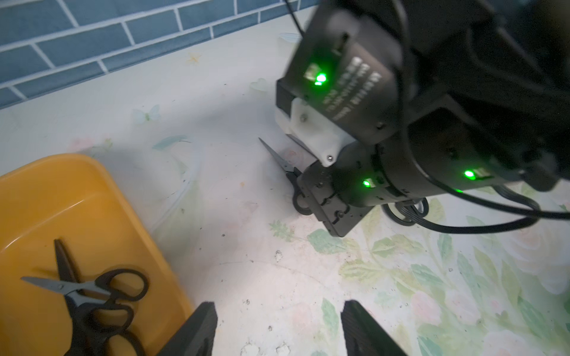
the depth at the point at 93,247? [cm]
About 22.4 cm.
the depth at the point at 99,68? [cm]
About 35.1 cm.
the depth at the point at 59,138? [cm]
About 27.8 cm.
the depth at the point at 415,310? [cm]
About 23.8 cm.
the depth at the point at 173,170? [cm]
About 27.4 cm.
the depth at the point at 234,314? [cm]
About 21.6 cm.
